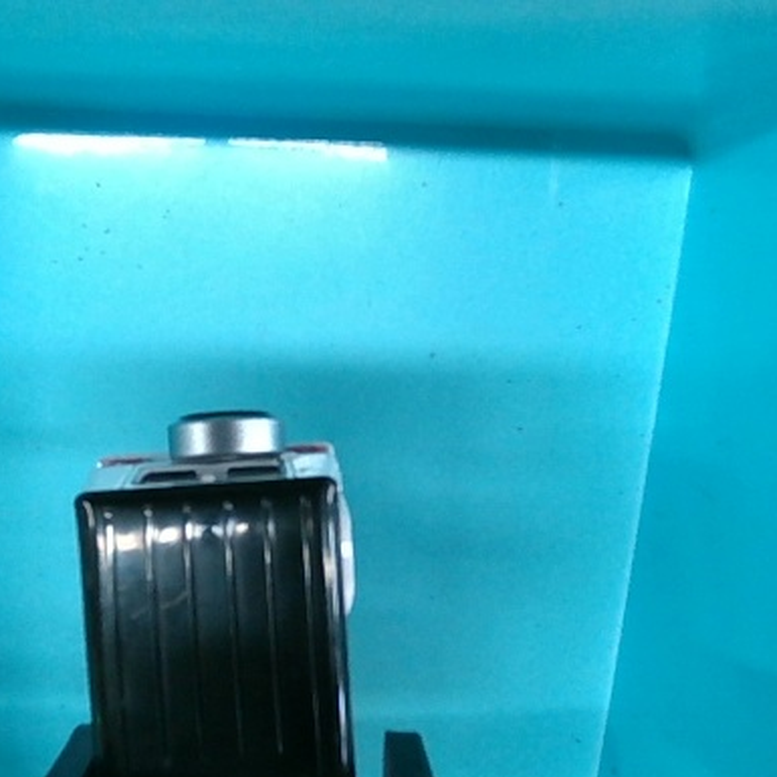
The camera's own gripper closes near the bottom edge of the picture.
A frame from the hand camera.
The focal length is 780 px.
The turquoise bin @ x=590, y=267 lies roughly 17.2 cm from the fingertips.
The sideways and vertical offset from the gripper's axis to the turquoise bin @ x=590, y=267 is 9.6 cm right and 11.7 cm up.
